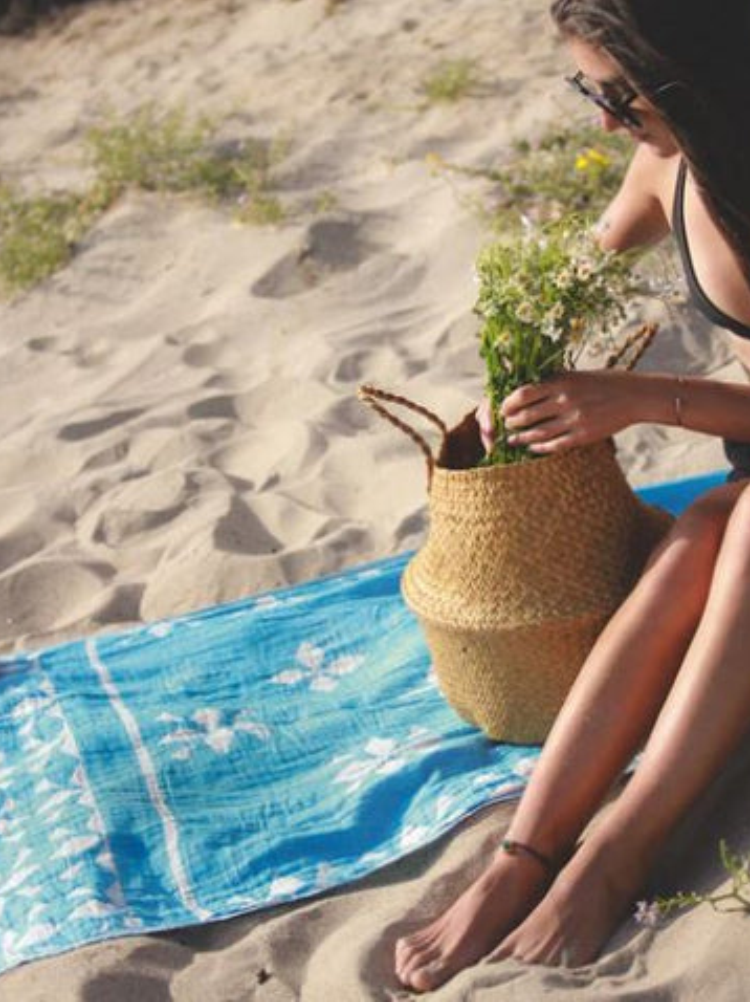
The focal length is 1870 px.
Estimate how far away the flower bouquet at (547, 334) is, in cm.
296.9
